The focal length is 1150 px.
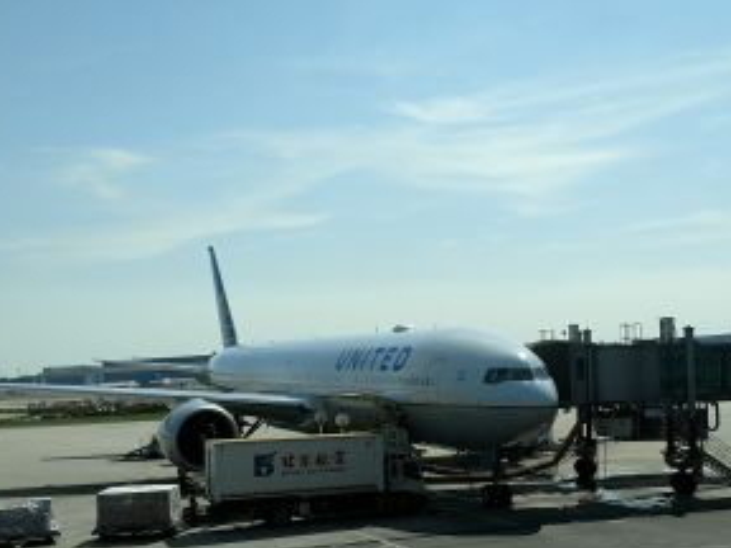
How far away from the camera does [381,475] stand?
1534 inches

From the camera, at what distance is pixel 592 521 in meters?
36.3

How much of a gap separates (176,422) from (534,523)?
15852 millimetres

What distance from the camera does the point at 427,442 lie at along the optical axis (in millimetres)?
43282

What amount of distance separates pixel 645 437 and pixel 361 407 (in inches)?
441

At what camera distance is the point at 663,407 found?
4354 centimetres

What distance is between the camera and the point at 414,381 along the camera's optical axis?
4180cm

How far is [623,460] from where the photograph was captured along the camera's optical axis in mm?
58195

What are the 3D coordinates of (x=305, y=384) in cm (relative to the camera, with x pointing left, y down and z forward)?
(268, 512, 5340)

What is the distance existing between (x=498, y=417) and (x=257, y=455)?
8088 mm

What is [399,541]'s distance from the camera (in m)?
33.5

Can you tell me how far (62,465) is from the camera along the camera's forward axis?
66.6m

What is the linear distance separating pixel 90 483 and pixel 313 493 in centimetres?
2022

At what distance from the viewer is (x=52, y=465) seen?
219ft

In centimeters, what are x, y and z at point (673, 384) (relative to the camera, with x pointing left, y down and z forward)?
(-1195, 426, 4344)

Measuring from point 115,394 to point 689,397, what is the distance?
24.5m

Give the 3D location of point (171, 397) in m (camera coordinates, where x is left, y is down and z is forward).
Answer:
(8.81, 5.71, 53.88)

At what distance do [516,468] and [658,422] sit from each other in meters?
11.6
